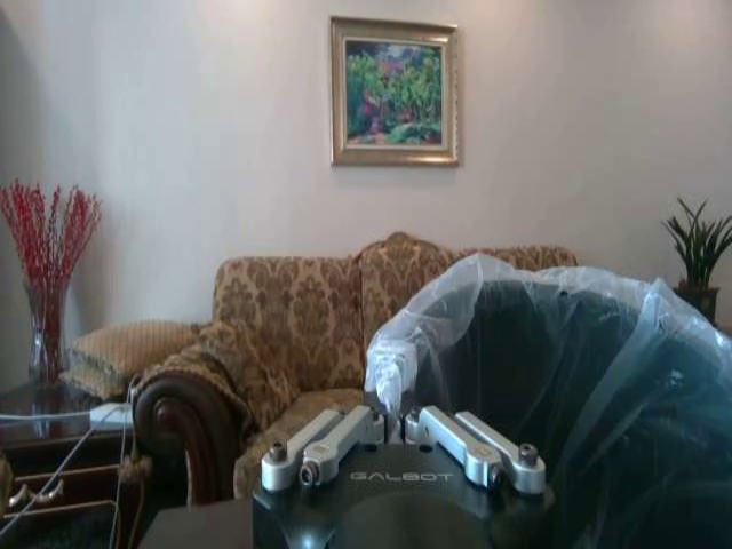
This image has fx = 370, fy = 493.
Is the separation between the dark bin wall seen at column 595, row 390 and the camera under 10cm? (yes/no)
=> No
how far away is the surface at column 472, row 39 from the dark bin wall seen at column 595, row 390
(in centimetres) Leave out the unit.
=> 252
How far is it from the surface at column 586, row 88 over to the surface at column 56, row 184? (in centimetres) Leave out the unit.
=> 327
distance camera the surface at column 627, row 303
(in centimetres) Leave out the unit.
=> 24
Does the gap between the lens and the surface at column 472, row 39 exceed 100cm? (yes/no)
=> Yes
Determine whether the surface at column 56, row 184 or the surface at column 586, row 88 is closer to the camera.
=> surface at column 56, row 184
